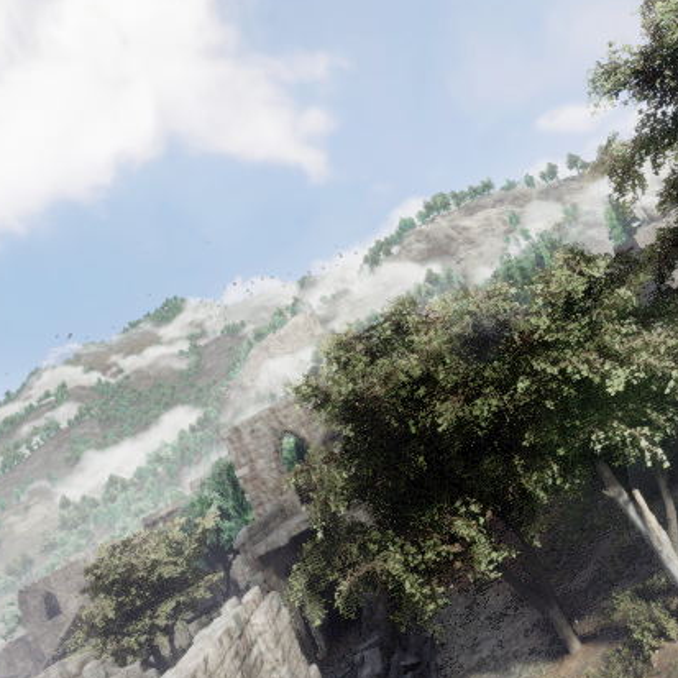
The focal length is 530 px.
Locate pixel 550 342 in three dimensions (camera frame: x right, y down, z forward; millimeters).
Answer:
(4698, 39, 11185)

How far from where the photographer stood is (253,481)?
2838 centimetres

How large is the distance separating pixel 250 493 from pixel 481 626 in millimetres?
13113

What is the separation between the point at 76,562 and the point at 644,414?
223ft

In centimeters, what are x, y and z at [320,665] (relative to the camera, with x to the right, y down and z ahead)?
(-47, 1282, 2329)

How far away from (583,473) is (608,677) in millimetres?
4598

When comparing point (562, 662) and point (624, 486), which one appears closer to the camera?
point (624, 486)

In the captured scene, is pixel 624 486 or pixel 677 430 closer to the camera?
pixel 677 430

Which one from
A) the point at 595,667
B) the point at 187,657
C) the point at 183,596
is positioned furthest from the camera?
the point at 183,596

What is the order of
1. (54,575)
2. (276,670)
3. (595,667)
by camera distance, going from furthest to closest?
(54,575), (595,667), (276,670)

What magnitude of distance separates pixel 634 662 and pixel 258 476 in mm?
19458

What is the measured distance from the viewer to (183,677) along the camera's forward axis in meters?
9.88

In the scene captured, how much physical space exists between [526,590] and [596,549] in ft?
17.8

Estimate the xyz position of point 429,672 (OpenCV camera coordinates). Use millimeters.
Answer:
(3205, 10948, 19036)

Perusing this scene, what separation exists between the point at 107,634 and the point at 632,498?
25.0 meters

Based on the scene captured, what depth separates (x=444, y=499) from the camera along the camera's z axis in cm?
1321

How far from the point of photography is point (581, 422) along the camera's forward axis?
11274 mm

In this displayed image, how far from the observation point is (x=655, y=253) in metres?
14.1

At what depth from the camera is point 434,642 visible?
66.8 feet

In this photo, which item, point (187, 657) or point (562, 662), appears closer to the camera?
point (187, 657)

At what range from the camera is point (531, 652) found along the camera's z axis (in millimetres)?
16066

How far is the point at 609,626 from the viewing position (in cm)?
1384

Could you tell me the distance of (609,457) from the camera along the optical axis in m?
12.5
